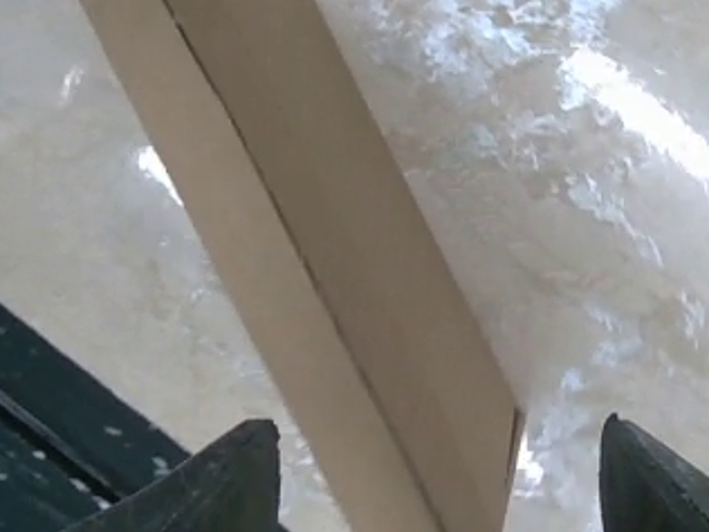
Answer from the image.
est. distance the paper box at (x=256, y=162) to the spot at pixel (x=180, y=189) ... 2.2 centimeters
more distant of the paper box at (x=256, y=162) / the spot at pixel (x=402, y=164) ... the spot at pixel (x=402, y=164)
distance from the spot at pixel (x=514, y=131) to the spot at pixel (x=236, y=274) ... 16.1 centimeters
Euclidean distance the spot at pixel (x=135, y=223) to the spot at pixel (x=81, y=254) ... 2.7 centimeters
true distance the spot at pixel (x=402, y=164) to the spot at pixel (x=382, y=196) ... 4.9 centimeters
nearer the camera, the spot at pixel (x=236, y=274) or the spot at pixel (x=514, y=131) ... the spot at pixel (x=236, y=274)
